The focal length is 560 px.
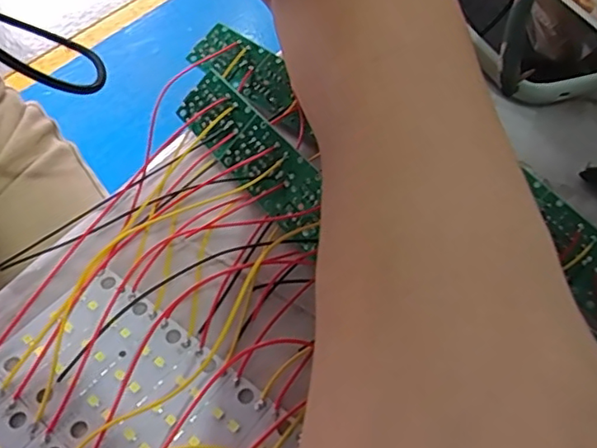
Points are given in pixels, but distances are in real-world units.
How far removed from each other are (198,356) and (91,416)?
3.5 cm

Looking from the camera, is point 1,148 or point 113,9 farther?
point 113,9

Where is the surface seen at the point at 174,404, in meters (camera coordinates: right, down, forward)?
(-0.038, 0.055, 0.179)

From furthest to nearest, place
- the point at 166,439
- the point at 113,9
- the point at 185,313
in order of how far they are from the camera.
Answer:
the point at 113,9 → the point at 185,313 → the point at 166,439

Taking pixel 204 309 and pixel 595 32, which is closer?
pixel 204 309

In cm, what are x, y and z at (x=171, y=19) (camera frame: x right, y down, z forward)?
(-32.2, -52.5, 142.0)

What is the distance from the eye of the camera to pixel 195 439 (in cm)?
17.2

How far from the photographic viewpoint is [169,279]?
0.673 ft

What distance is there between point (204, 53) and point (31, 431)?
174mm

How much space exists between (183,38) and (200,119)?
1275mm

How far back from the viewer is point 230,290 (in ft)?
0.669

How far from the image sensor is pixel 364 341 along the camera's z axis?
0.104 m

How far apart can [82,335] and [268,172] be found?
0.086m

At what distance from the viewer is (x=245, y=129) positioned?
228 mm

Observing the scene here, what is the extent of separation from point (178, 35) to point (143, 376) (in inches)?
53.80

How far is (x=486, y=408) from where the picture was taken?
8.8 centimetres

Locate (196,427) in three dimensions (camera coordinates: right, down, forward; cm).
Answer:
(-3.0, 6.1, 17.4)

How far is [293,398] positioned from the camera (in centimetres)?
18.0

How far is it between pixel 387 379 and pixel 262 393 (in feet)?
0.299

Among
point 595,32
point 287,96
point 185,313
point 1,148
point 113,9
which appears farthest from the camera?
point 113,9

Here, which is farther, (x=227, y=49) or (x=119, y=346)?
(x=227, y=49)

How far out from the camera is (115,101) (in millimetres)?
1220

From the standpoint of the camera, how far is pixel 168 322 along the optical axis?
0.194 m
